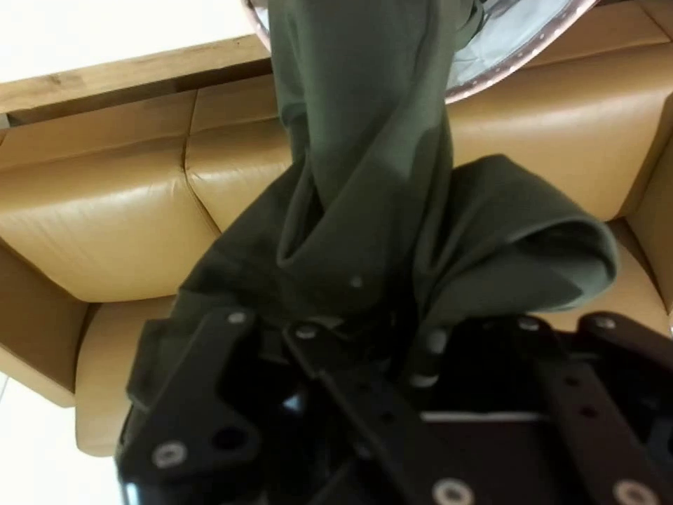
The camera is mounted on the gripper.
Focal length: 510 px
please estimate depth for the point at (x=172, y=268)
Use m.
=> 1.521 meters
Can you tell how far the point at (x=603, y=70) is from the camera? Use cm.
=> 116.1 centimeters
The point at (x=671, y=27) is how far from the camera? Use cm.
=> 119.7 centimeters
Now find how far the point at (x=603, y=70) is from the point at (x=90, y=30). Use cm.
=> 107.1 centimeters
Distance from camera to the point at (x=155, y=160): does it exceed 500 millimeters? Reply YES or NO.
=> YES
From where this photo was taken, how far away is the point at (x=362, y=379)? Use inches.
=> 4.0 inches
